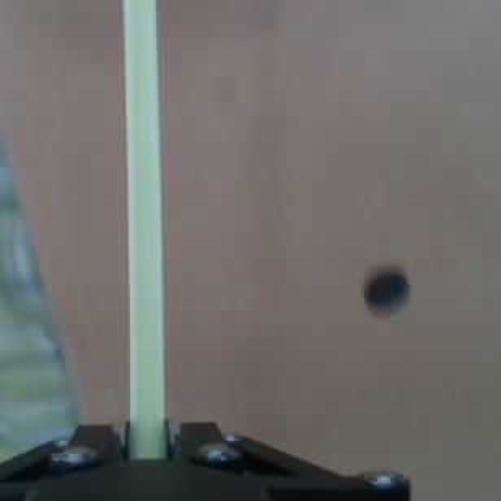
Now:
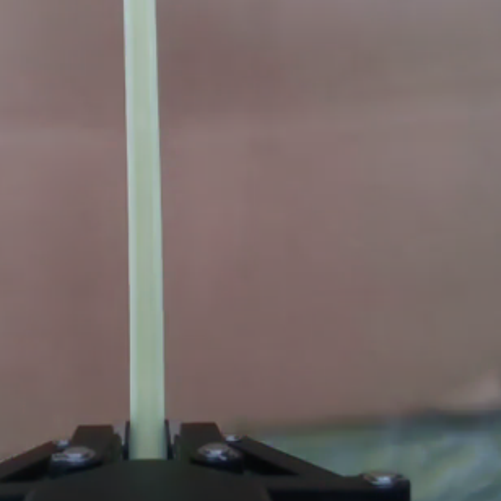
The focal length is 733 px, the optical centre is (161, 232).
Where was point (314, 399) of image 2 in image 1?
out of view
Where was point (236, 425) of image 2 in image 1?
out of view
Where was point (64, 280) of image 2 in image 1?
out of view
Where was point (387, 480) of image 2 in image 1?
on the gripper
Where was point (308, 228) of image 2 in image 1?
out of view
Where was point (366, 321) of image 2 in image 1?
out of view
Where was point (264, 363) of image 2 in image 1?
out of view
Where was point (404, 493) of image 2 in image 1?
on the gripper
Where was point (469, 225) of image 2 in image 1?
out of view
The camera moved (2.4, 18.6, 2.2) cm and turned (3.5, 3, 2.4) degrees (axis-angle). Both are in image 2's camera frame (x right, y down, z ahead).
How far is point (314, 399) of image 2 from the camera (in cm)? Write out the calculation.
Match in image 1: out of view, so can't triangulate
Depth ≈ 36.7 cm
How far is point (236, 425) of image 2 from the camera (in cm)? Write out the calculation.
Match in image 1: out of view, so can't triangulate
Depth ≈ 36.7 cm
